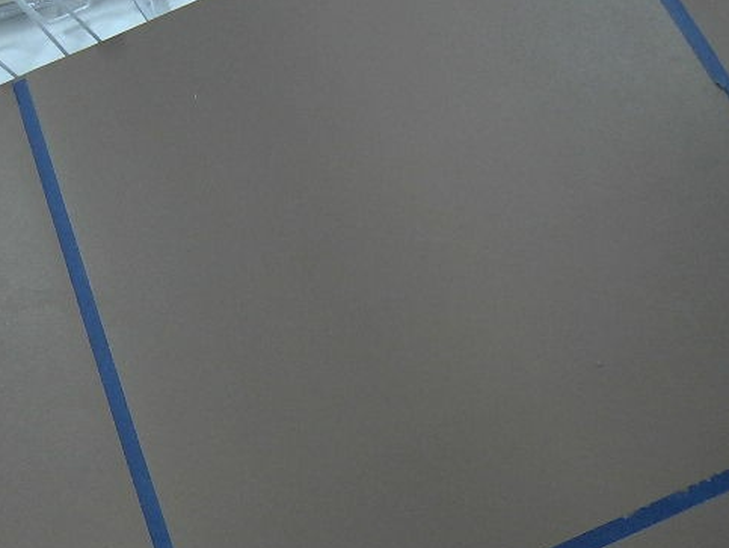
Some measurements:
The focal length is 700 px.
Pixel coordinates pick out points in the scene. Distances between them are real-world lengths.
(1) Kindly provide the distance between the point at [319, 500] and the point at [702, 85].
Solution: 33.2 cm
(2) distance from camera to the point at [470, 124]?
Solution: 43.1 cm
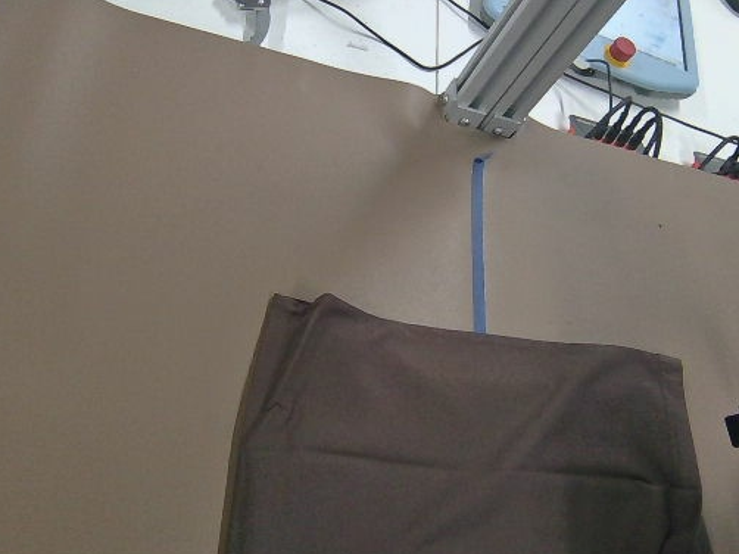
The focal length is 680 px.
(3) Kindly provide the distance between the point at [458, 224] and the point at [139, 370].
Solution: 26.8 cm
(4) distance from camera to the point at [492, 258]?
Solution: 54.7 cm
